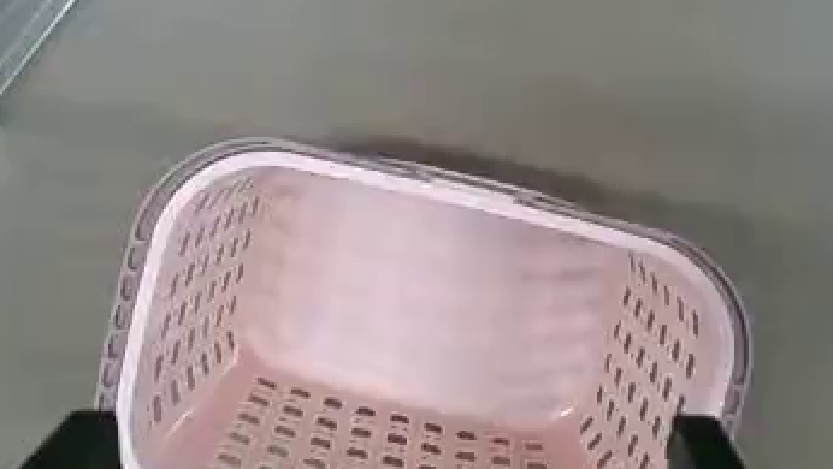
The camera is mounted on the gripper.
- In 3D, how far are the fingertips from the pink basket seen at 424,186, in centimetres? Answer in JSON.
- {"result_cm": 29}
